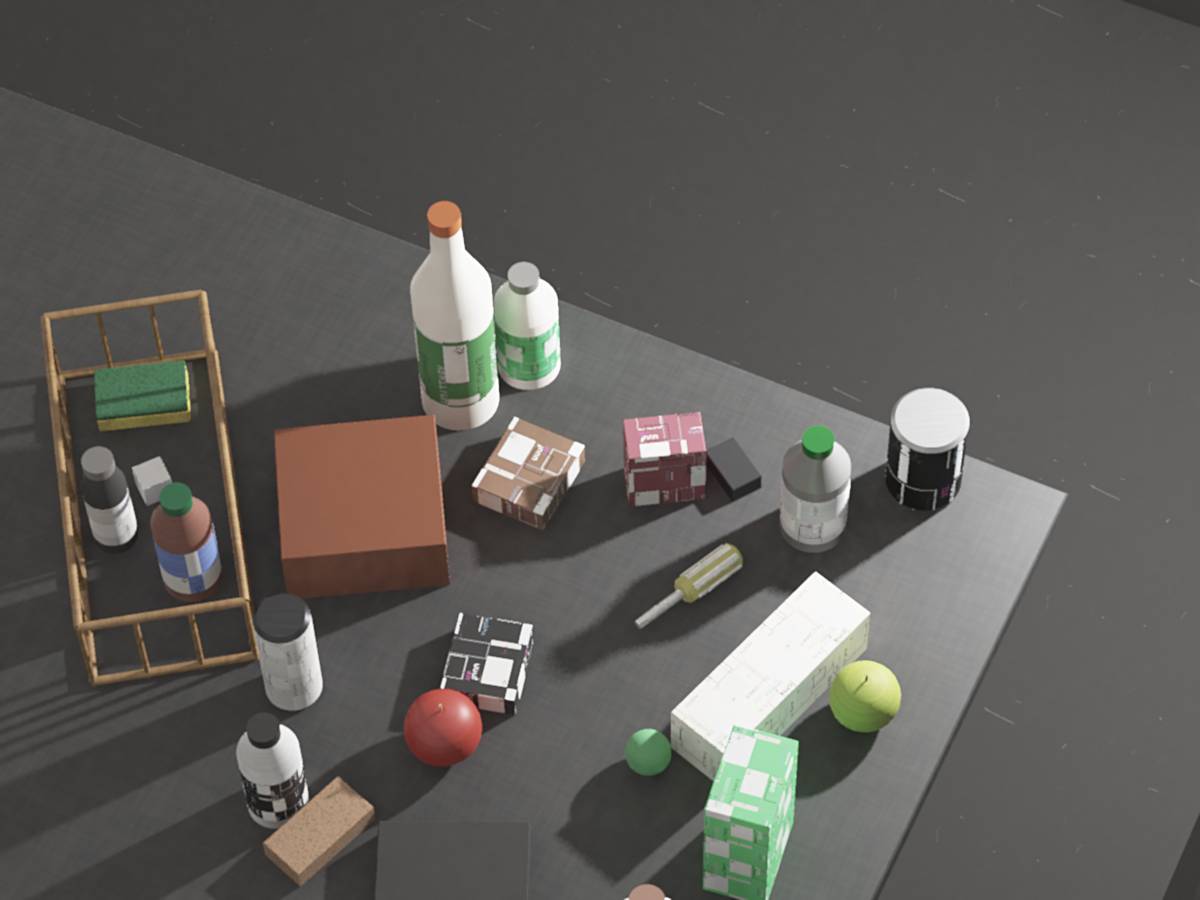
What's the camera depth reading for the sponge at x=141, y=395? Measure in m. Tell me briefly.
That's 3.43 meters.

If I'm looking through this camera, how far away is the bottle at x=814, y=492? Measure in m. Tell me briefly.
It's roughly 3.26 meters from the lens.

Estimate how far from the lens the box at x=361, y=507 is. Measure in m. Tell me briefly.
The depth is 3.29 meters.

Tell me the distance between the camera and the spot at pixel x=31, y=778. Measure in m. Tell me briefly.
Its depth is about 3.22 meters.

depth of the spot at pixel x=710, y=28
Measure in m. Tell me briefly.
Looks like 4.62 meters.

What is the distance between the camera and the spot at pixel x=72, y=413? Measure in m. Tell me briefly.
I'd say 3.45 meters.

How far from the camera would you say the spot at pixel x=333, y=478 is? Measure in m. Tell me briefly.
Close to 3.31 meters.

